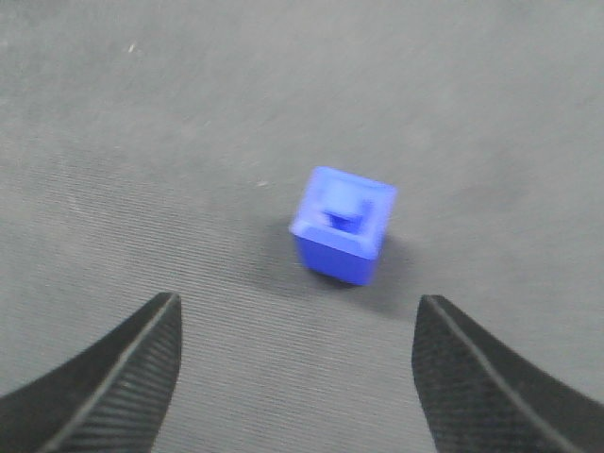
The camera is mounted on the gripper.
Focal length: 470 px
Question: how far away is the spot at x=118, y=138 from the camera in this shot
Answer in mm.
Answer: around 381 millimetres

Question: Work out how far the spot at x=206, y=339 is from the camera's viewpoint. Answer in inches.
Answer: around 12.3 inches

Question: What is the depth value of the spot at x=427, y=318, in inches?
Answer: around 4.6 inches

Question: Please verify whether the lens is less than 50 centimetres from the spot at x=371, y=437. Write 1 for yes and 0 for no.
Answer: 1

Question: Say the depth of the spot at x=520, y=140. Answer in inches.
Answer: around 13.9 inches

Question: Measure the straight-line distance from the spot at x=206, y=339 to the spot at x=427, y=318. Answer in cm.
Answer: around 22.6 centimetres

